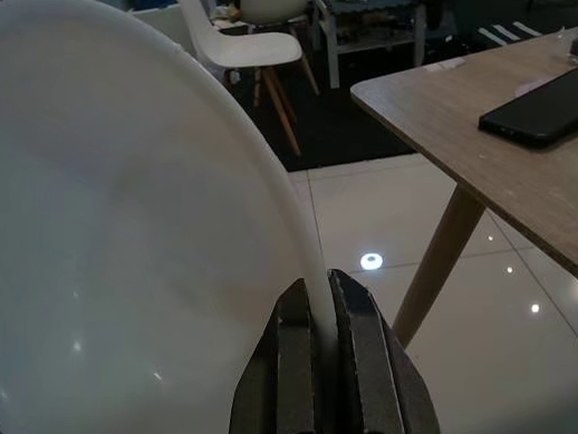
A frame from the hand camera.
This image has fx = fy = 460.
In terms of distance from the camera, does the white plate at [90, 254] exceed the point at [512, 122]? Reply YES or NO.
NO
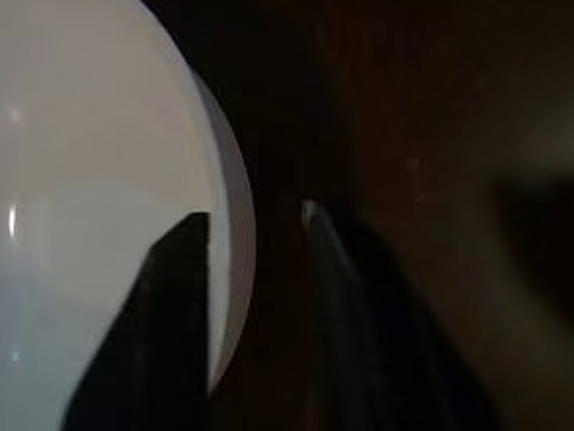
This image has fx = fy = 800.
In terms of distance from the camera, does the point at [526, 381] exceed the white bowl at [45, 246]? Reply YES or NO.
NO
